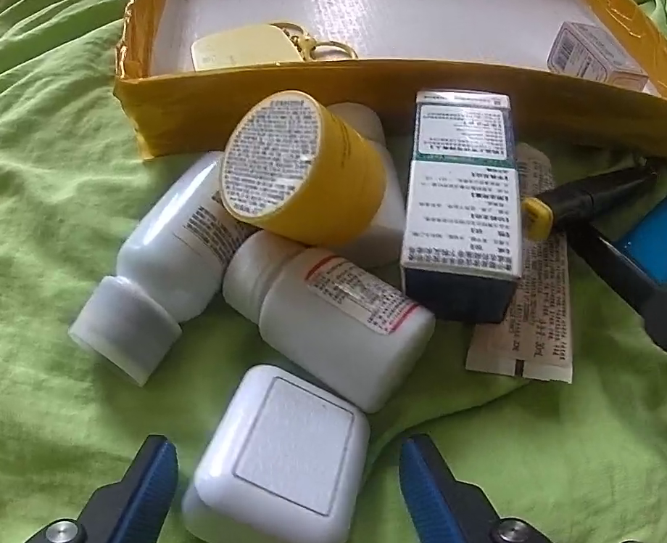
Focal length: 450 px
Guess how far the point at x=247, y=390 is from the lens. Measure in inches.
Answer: approx. 4.3 in
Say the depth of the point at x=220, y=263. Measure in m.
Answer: approx. 0.133 m
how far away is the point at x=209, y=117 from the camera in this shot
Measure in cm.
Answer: approx. 15.8 cm
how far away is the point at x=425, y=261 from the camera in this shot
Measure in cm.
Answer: approx. 12.0 cm
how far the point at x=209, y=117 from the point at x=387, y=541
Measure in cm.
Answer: approx. 15.5 cm
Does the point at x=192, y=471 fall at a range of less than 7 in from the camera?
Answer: yes
